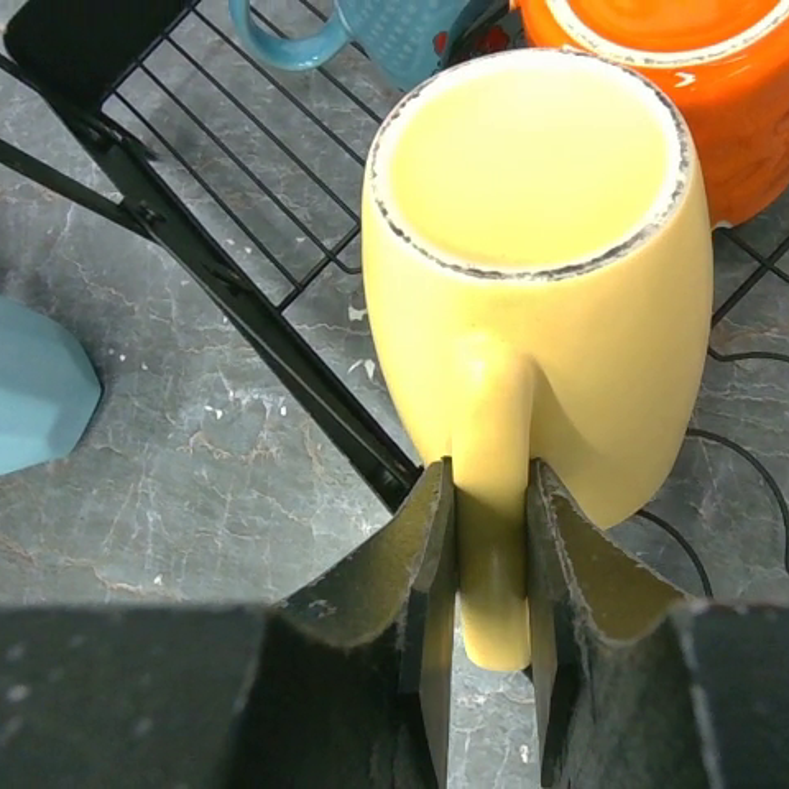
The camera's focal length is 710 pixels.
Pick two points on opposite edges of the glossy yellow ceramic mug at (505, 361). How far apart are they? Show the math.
True size ≈ 6.5 cm
Edges: (386, 382), (707, 326)
Apparent size = √((707 - 386)² + (382 - 326)²) = 326 px
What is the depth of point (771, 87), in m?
0.173
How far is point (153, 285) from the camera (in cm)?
33.0
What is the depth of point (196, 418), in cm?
31.1
